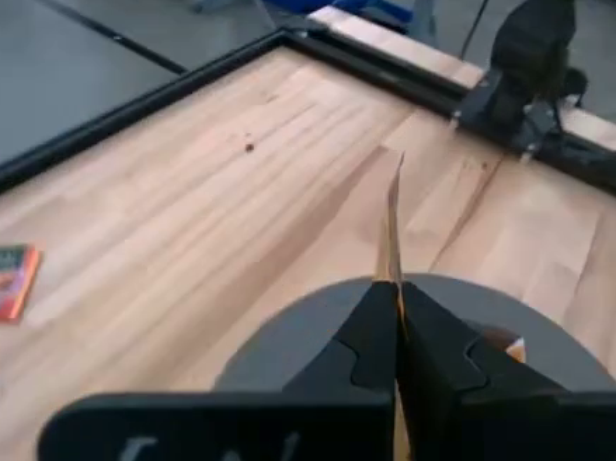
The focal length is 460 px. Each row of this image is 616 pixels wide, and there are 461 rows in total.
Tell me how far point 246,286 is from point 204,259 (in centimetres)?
5.0

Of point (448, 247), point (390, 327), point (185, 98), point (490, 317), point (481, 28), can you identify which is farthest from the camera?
point (481, 28)

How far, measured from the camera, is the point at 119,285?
1.366ft

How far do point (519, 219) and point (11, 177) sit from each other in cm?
54.2

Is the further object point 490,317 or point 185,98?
point 185,98

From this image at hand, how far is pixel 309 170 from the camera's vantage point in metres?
0.54

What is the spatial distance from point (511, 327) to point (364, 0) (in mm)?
2514

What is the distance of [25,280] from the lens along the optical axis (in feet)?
1.34

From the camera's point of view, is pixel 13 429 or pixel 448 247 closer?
pixel 13 429

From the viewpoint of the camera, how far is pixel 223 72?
2.149 feet

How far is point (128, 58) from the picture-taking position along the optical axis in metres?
2.25

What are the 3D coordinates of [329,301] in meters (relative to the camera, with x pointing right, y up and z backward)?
(0.020, -0.065, -0.415)

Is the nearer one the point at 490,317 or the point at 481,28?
the point at 490,317

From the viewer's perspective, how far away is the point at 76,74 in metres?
2.12

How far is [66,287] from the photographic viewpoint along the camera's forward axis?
0.41m

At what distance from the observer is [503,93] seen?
1.861 ft

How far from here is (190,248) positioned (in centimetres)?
44.8

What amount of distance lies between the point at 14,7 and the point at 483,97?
2741mm

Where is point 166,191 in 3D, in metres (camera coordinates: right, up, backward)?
(-0.148, 0.042, -0.497)

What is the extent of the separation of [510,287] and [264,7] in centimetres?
270.0

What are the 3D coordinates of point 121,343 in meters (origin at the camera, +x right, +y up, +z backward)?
(-0.148, -0.091, -0.379)

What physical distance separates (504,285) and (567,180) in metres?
0.22

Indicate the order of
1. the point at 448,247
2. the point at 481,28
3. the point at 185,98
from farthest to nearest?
the point at 481,28 > the point at 185,98 > the point at 448,247
